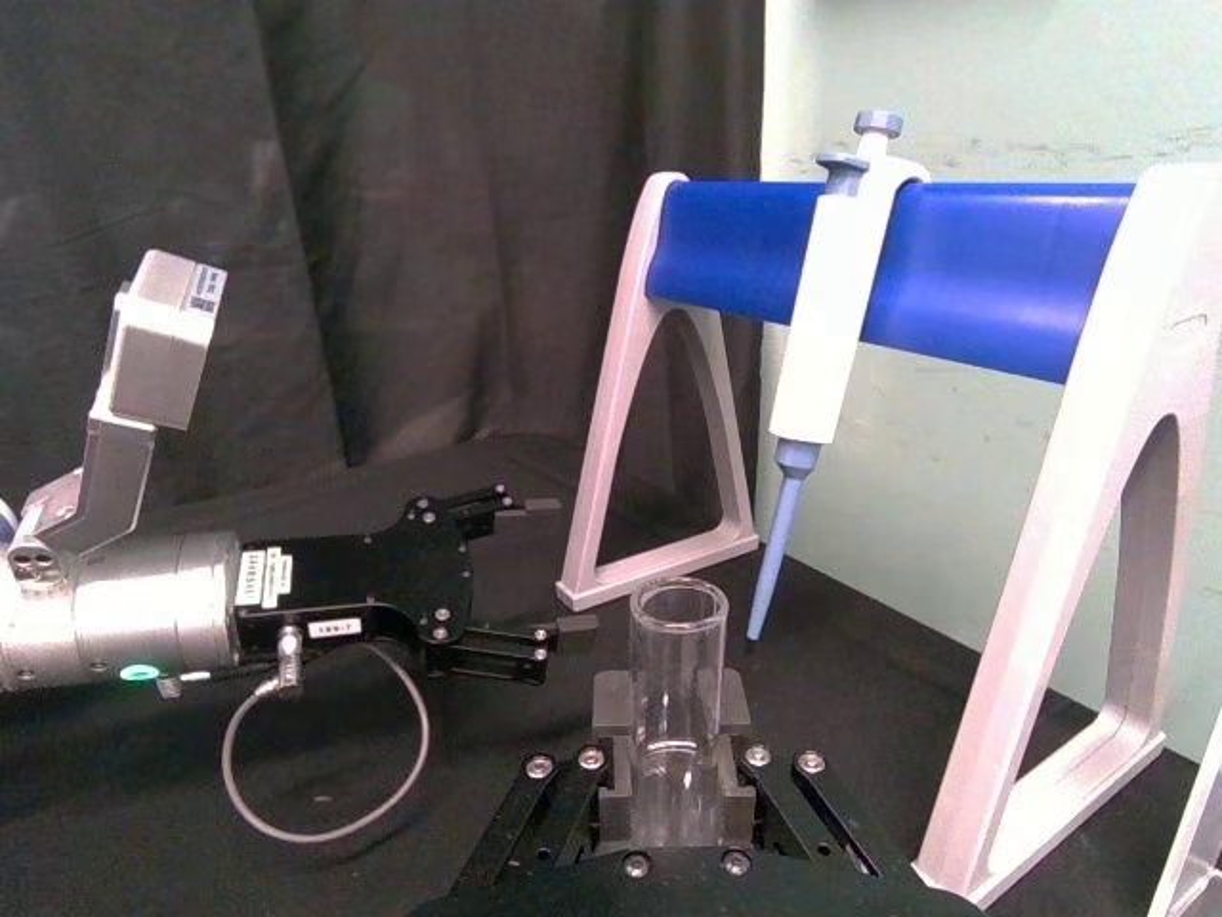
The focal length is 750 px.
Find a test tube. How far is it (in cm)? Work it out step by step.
Position in the image: (676, 650)
Opposite edges: (634, 712), (718, 712)
Size in the image = 718 - 634 = 84 px
Real size ~ 1.6 cm
Depth = focal length * real size / size in the image = 750 * 1.6 / 84 = 14.3 cm
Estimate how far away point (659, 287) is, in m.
0.448
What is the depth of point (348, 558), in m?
0.336
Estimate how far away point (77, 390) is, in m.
0.618
